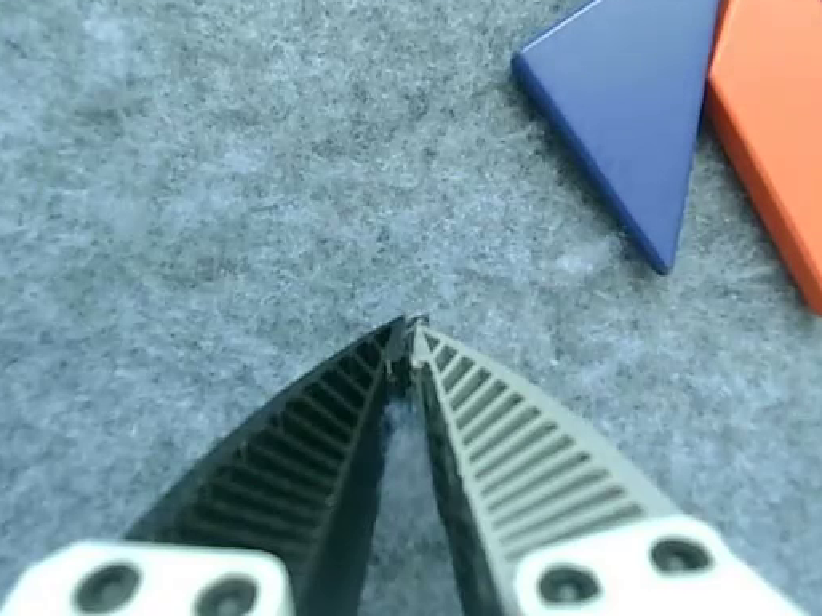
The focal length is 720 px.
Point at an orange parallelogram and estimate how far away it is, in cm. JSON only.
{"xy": [797, 112], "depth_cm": 12.7}
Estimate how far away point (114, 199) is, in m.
0.129
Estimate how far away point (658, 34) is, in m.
0.125
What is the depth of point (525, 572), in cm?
7.1
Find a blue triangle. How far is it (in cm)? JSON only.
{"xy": [637, 112], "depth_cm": 12.4}
